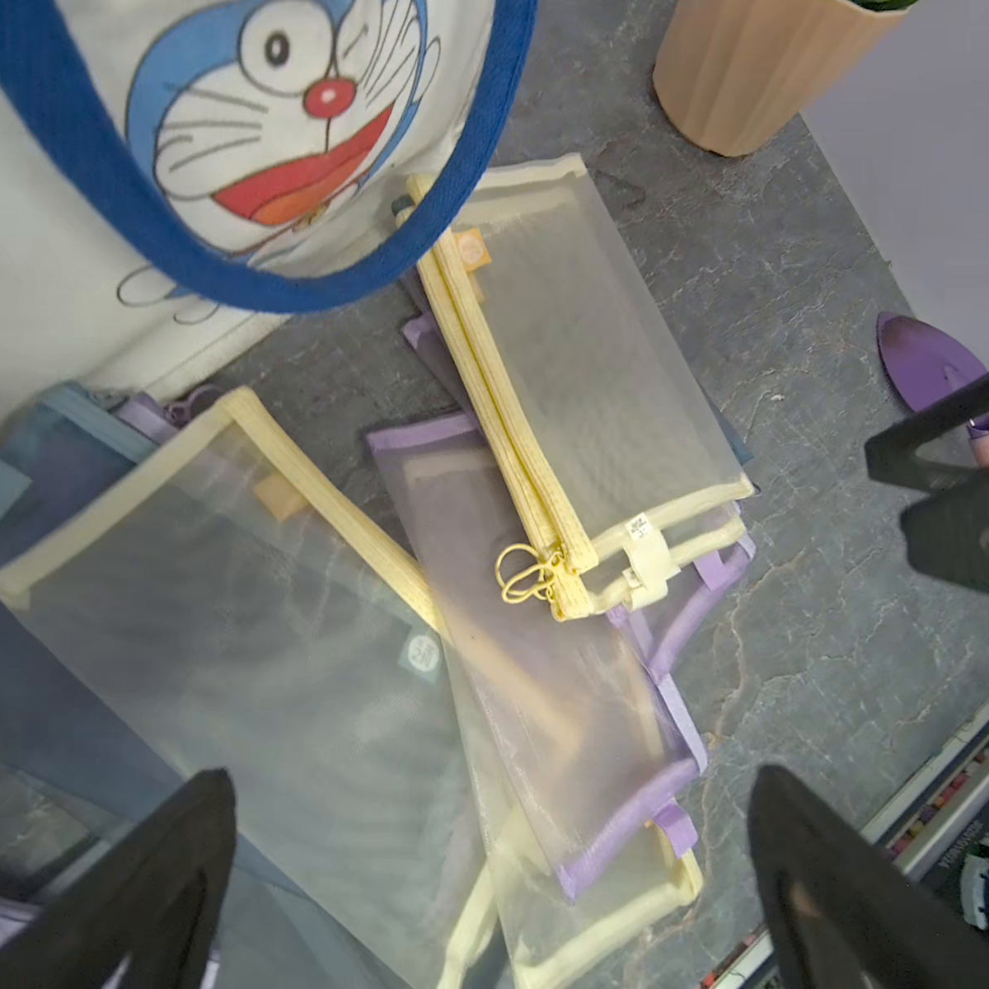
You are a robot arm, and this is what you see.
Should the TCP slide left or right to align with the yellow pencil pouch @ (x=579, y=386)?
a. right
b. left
a. right
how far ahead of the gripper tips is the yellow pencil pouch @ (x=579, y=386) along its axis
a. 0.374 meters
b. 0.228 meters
b. 0.228 meters
